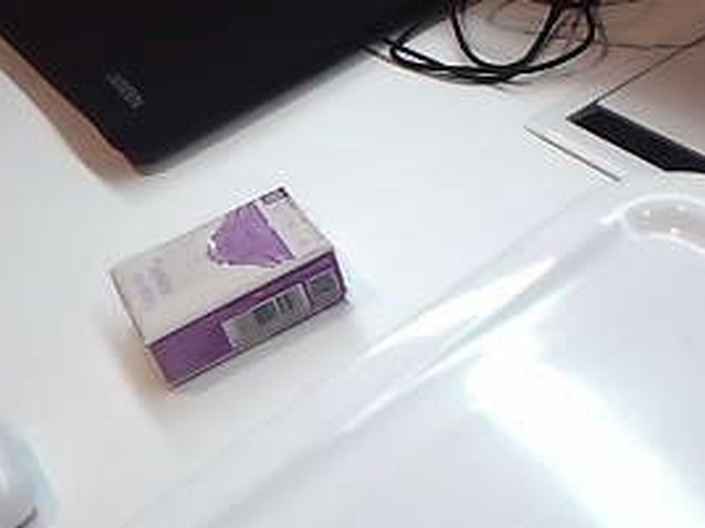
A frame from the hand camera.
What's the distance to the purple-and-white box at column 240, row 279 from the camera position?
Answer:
42.7 centimetres
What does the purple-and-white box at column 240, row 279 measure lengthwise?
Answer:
7.4 centimetres
